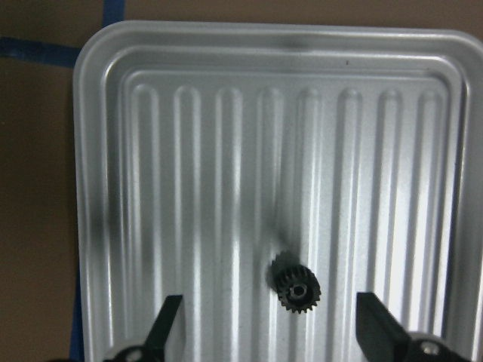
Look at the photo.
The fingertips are 2.6 cm off the table.
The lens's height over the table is 17.8 cm.
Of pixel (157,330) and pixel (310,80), pixel (157,330) is higher.
